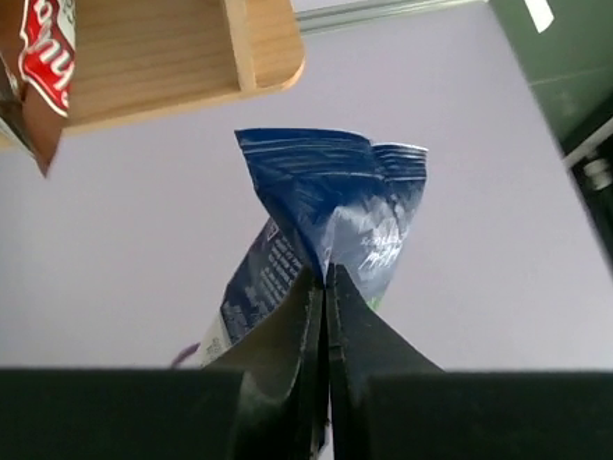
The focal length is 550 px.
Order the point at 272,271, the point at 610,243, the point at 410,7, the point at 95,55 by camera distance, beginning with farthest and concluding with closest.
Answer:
the point at 610,243 → the point at 410,7 → the point at 95,55 → the point at 272,271

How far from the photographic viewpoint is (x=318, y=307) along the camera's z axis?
112 millimetres

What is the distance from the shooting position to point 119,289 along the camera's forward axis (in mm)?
845

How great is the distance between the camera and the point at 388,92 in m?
0.940

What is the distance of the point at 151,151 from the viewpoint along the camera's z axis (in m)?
0.914

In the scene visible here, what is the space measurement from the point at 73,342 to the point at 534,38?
5.113 ft

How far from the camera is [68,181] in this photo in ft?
2.942

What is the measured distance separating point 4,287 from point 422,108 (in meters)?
0.726

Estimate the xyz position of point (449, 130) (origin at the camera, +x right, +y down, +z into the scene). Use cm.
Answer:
(24.5, -17.1, 91.5)

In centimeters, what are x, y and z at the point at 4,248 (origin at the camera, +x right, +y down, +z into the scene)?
(-46.5, 2.8, 86.0)

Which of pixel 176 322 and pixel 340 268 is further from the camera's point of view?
pixel 176 322

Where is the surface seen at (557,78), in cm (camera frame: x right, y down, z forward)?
(91.3, -54.9, 189.7)

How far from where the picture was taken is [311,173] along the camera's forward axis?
0.468ft

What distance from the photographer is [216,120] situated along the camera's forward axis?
932 millimetres

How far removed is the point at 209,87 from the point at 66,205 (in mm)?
499

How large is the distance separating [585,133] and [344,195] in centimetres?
245.1

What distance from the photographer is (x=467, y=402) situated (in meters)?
0.033

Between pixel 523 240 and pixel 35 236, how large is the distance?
768 millimetres

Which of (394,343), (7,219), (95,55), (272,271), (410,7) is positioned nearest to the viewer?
(394,343)

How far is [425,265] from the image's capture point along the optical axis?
83.3cm

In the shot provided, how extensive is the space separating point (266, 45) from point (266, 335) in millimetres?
456

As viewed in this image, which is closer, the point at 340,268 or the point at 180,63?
the point at 340,268

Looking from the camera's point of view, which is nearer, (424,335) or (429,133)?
(424,335)
